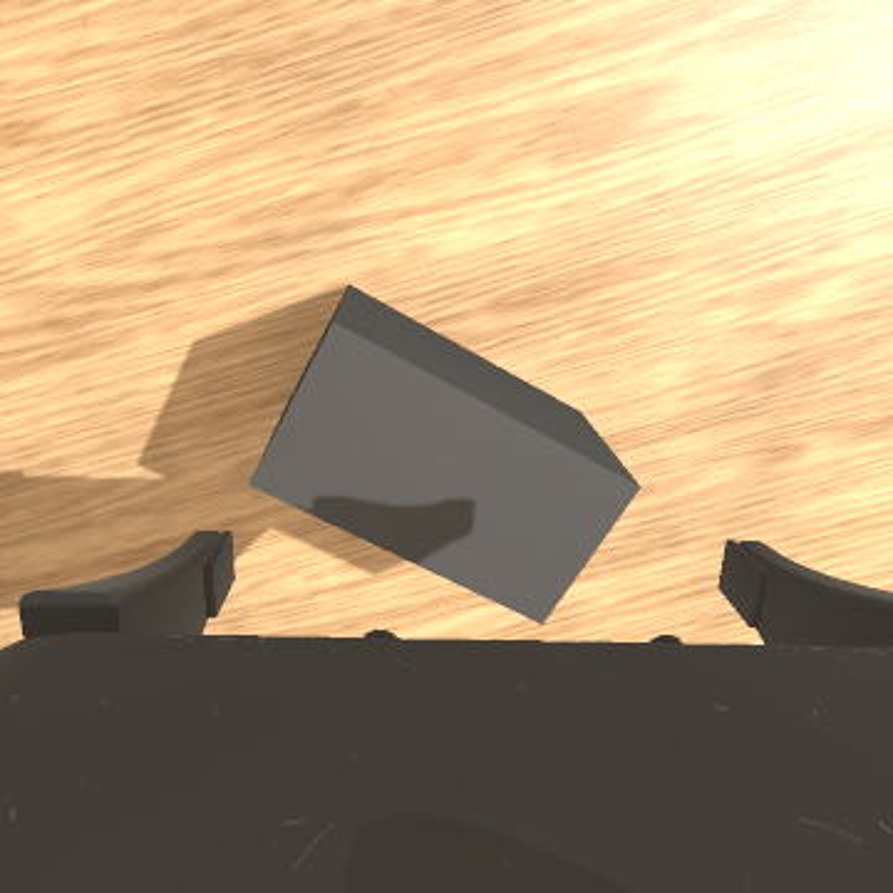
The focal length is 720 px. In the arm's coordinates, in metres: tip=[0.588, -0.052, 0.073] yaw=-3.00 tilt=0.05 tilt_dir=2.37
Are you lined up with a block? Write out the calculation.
Block: at (445, 460)
Spot straight below the gripper: (453, 448)
Offset right in the image ≈ -0.003 m
Offset up in the image ≈ -0.004 m
Image right, in the arm's axes = (cos(yaw), sin(yaw)) = (cos(-3.00), sin(-3.00)) = (-0.990, -0.141)
Image up, in the arm's axes = (-sin(yaw), cos(yaw)) = (0.141, -0.990)
Move = offset right × image right + offset up × image up = -0.003 × (-0.990, -0.141) + (-0.004) × (0.141, -0.990) = (0.002, 0.004) m
Target = tip + move = (0.588, -0.052) + (0.002, 0.004) = (0.590, -0.048) m
Length of the move = √(0.002² + 0.004²) = 0.004 m
Lined up (within 0.02 m)? 0.004 < 0.02, so yes
